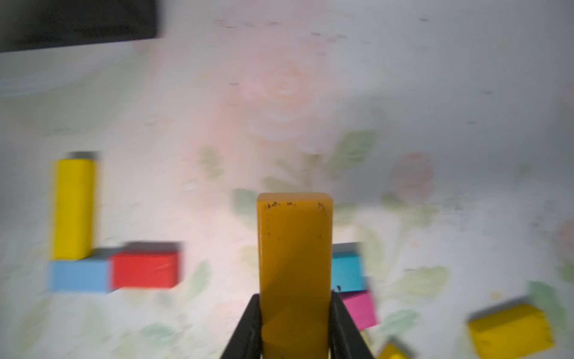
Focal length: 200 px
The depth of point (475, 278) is 19.0 centimetres.
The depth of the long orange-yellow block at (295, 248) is 7.7 centimetres.
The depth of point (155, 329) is 20.2 centimetres.
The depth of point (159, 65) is 21.2 centimetres.
